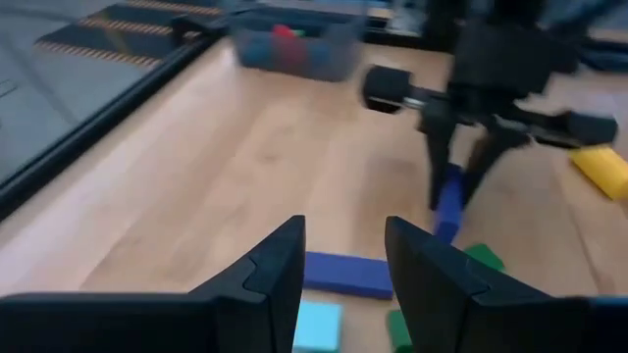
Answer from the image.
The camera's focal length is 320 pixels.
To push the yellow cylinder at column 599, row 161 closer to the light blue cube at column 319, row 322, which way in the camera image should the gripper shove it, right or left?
left
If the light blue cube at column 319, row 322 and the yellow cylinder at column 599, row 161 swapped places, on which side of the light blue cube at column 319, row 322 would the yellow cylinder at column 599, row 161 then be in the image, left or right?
left
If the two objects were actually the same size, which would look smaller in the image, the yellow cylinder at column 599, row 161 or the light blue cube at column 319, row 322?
the yellow cylinder
